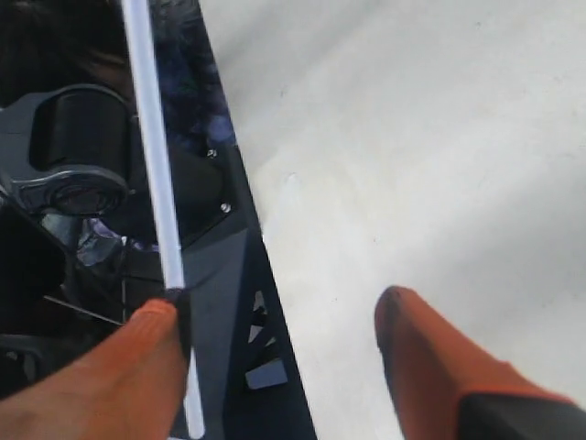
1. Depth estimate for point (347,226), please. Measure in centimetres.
About 36.9 centimetres.
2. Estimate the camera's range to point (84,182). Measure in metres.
About 0.351 metres.
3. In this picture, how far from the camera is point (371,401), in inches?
About 12.0 inches.
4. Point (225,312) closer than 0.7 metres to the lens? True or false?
True.
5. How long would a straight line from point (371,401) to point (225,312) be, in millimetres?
About 175 millimetres.
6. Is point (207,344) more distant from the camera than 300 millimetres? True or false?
True.
